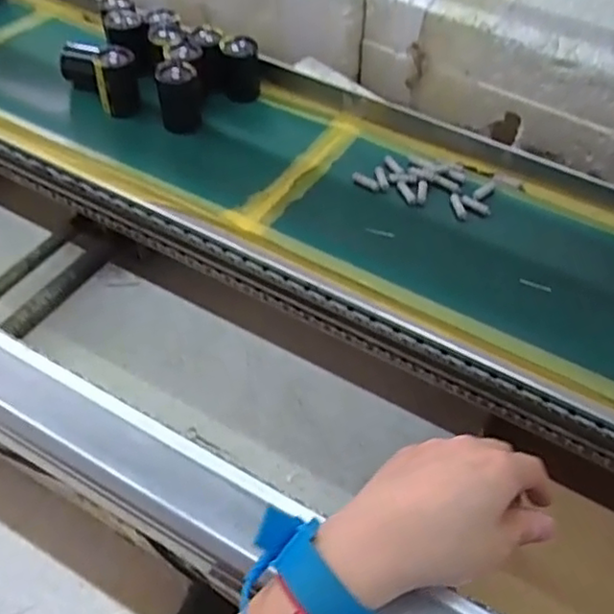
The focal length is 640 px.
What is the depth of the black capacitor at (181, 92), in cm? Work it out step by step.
Edge pixels: (174, 59), (187, 134)
Actual span ≈ 6.9 cm
Span in pixels = √((187 - 174)² + (134 - 59)²) = 76 px
Depth = focal length · actual span / span in pixels = 640 · 6.9 / 76 = 58.1 cm
